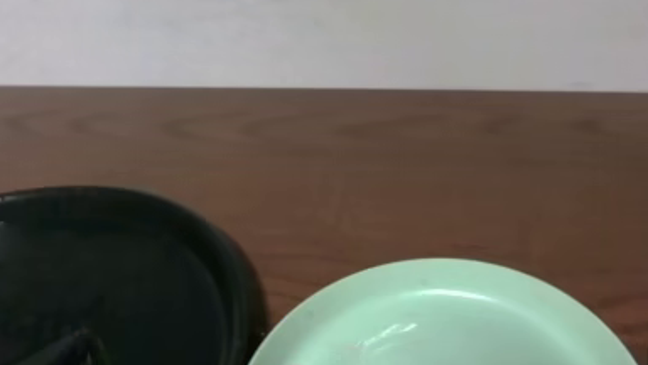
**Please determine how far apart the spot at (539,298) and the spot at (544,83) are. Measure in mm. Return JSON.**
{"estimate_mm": 345}

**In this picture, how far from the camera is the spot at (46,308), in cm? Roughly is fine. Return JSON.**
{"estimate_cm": 36}

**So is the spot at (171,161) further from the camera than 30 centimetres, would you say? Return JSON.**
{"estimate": true}

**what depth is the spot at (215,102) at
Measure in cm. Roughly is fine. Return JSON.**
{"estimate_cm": 63}

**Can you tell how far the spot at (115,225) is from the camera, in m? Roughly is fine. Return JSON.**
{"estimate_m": 0.43}

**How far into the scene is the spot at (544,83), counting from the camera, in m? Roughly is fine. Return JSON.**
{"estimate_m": 0.57}

